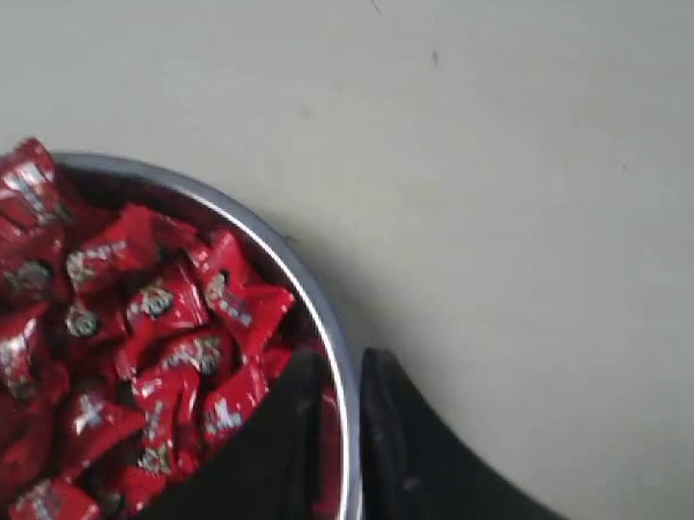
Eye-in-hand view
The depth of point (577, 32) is 0.338 m.
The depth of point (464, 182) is 0.282 m.
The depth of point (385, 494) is 0.083 m.
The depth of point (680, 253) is 0.278 m.
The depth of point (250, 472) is 0.074 m.
